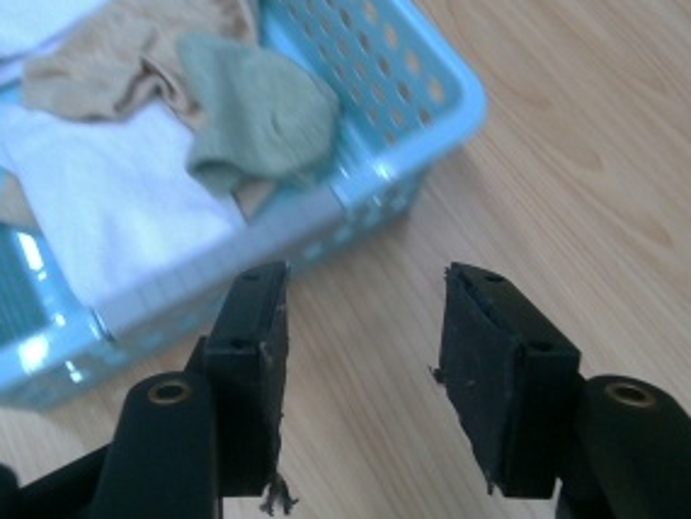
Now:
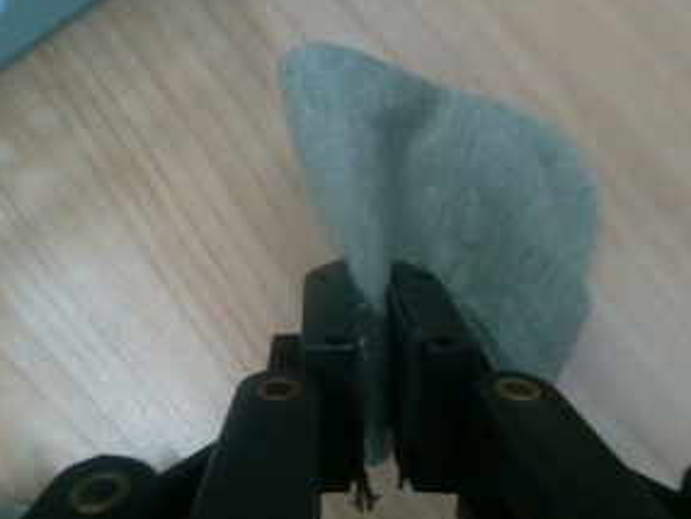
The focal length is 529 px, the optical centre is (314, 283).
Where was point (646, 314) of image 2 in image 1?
hidden
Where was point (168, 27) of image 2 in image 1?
[362, 279]
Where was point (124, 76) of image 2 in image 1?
[335, 304]
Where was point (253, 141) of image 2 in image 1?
[407, 352]
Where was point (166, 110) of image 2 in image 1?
[357, 327]
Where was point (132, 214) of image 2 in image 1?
[334, 387]
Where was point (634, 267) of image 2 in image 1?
hidden
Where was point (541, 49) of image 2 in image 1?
[576, 317]
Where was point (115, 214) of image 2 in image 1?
[324, 386]
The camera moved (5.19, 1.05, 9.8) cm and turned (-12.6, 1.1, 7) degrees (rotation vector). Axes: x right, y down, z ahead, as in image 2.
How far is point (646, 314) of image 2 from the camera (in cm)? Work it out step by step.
Match in image 1: hidden, so can't triangulate
Depth ≈ 13.0 cm
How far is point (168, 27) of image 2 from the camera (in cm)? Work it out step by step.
Match in image 1: (362, 279)
Lens distortion: small
With the camera's turn undone = (362, 279) rotated by (12.6, -1.1, -7) degrees = (345, 156)
Parallax in x = 345 - 168 = 177 px
Pixels from centre = 345 - 314 = 31 px
Depth = (focal length × move right - pixels from centre × move ahead) / parallax = (529 × 5.19 - 31 × 9.8) / 177 = (2745.51 - 303.8) / 177 = 2441.71 / 177 = 13.8 cm
